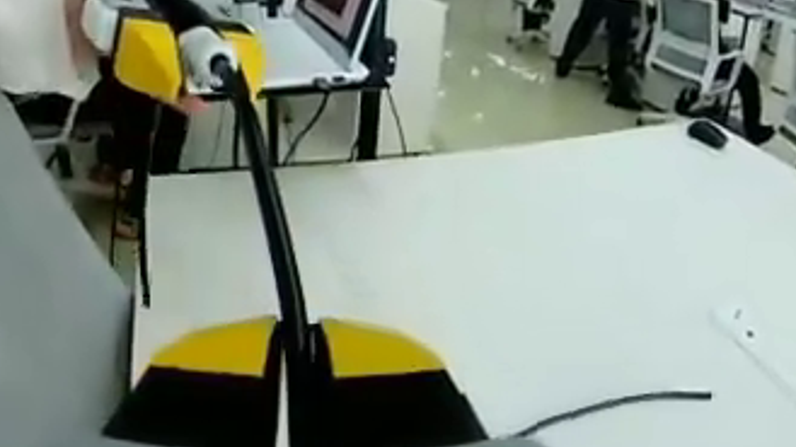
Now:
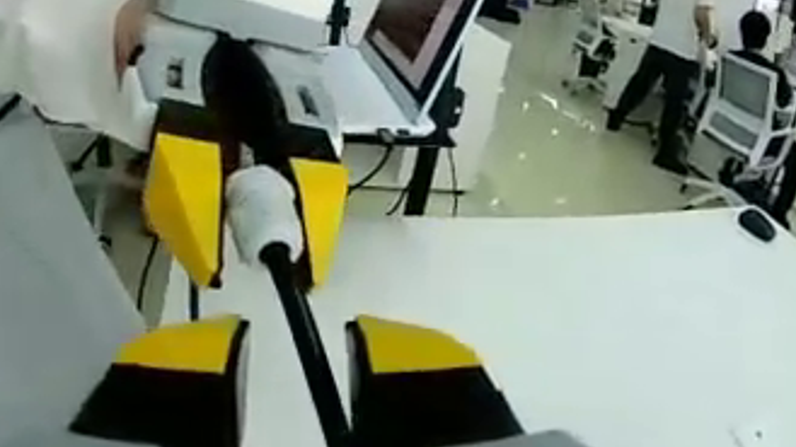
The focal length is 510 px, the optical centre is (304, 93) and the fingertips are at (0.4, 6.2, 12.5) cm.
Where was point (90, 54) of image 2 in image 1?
[43, 29]
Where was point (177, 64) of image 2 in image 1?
out of view
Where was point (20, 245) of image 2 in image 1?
out of view
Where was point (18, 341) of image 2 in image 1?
[7, 303]
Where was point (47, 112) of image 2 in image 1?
[9, 86]
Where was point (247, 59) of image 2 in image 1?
out of view
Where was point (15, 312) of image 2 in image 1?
[1, 275]
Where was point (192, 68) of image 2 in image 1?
[131, 1]
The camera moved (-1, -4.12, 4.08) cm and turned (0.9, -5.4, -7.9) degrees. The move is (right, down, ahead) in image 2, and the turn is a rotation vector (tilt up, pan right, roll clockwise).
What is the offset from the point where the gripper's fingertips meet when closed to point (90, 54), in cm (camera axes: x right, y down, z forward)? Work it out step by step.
Same point in image 1: (43, 29)
Lens distortion: too large to triangulate
Depth ≈ 30.0 cm
Right of the camera ≈ -13.4 cm
Down from the camera ≈ -2.5 cm
Offset = (right, down, depth) - fingertips = (-13.4, -2.5, 30.0) - (0.4, 6.2, 12.5) = (-13.8, -8.7, 17.5) cm
If I closed now, would that point be between the fingertips? no
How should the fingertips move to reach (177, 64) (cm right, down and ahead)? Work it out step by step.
Same point in image 1: out of view, so can't triangulate
Depth ≈ 20.7 cm
Right of the camera = (x - centre x) × depth / focal length = (177 - 304) × 20.7 / 510 = -5.2 cm
Down from the camera = (y - centre y) × depth / focal length = (64 - 93) × 20.7 / 510 = -1.2 cm
Offset = (right, down, depth) - fingertips = (-5.2, -1.2, 20.7) - (0.4, 6.2, 12.5) = (-5.6, -7.4, 8.2) cm
If I closed now, would that point be between the fingertips? no
